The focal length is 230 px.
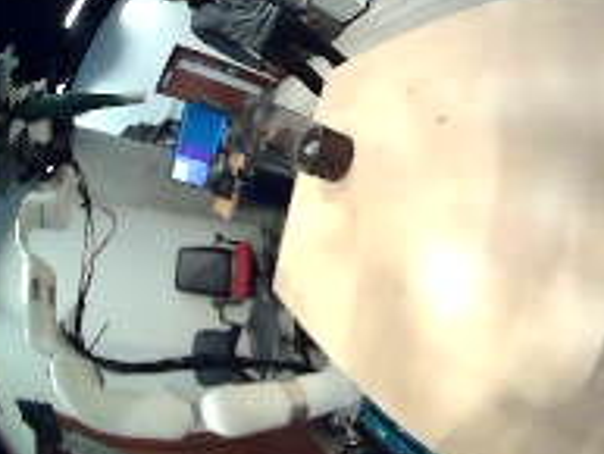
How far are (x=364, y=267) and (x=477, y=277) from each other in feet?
0.695

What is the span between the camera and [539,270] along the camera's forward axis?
0.166 m

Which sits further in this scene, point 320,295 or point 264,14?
point 264,14

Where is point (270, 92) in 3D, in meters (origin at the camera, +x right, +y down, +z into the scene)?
(-0.627, -2.293, 3.728)

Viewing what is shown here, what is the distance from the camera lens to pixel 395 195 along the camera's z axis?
0.374 metres

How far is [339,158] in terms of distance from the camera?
481 millimetres

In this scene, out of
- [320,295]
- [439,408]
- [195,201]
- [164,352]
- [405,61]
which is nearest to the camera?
[439,408]

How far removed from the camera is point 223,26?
3.734ft

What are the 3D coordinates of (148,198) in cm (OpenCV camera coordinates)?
(-155.4, -25.1, 219.5)

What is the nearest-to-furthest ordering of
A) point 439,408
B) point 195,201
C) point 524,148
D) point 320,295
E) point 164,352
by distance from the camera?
point 524,148 → point 439,408 → point 320,295 → point 164,352 → point 195,201

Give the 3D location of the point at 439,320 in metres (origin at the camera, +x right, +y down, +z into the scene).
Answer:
(0.181, 0.133, 0.273)

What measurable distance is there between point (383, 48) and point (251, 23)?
115.9cm

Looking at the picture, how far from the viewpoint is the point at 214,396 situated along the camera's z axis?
365 millimetres

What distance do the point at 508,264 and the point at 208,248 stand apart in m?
2.319

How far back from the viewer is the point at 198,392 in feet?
5.268

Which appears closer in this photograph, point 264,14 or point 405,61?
point 405,61

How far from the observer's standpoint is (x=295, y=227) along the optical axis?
2.294 feet

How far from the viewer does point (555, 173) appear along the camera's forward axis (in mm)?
154

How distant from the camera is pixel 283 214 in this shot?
2.495 meters

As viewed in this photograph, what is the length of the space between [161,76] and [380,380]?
4.380m

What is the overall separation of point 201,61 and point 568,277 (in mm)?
4510

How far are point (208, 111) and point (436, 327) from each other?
6.478 feet
